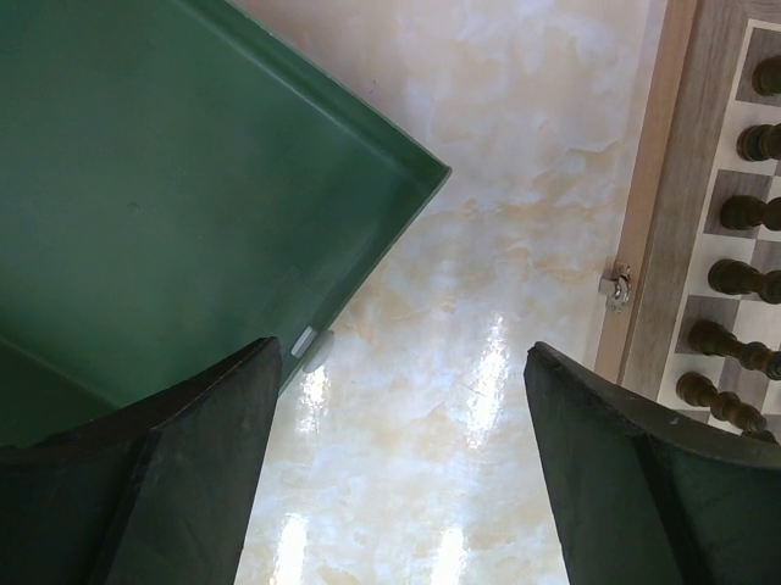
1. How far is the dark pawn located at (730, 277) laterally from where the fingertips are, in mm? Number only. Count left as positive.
-158
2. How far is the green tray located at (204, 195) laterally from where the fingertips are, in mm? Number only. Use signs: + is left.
91
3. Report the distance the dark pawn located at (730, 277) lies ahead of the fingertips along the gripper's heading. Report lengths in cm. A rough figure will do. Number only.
7
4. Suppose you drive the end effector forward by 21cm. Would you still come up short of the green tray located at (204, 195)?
no
